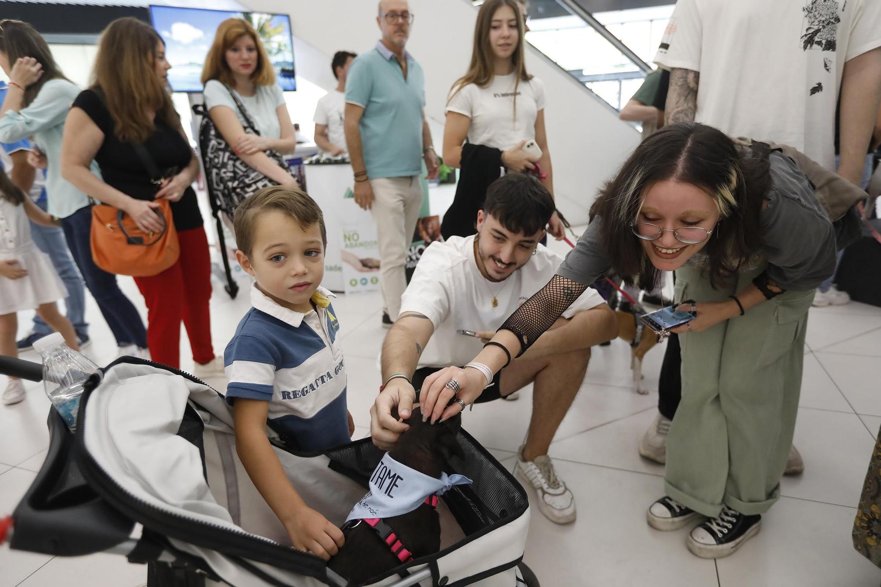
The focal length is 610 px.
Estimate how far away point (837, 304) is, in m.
3.651
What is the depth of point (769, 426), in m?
1.756
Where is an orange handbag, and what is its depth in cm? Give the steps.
Location: (129, 238)
Opposite edges: (124, 273), (152, 159)
Size in pixels = √((152 - 124)² + (273 - 159)²) = 117 px
Real size ≈ 44.0 cm
Distance from the camera = focal length × real size / size in pixels = 610 × 44.0 / 117 = 229.4 cm
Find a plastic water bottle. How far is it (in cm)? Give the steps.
Location: (63, 375)
Opposite edges: (53, 332), (75, 429)
Size in pixels = √((75 - 53)² + (429 - 332)²) = 99 px
Real size ≈ 19.7 cm
Distance from the camera = focal length × real size / size in pixels = 610 × 19.7 / 99 = 121.4 cm
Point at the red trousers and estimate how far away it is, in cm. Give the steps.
Location: (180, 302)
Opposite edges: (172, 366), (193, 228)
Size in pixels = √((193 - 172)² + (366 - 228)²) = 140 px
Real size ≈ 58.0 cm
Distance from the camera = focal length × real size / size in pixels = 610 × 58.0 / 140 = 252.7 cm
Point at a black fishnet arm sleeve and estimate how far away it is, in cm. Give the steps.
Location: (542, 310)
Opposite edges: (515, 335), (576, 281)
Size in pixels = √((576 - 515)² + (335 - 281)²) = 81 px
Real size ≈ 22.2 cm
Distance from the camera = focal length × real size / size in pixels = 610 × 22.2 / 81 = 167.2 cm
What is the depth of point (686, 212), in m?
1.374
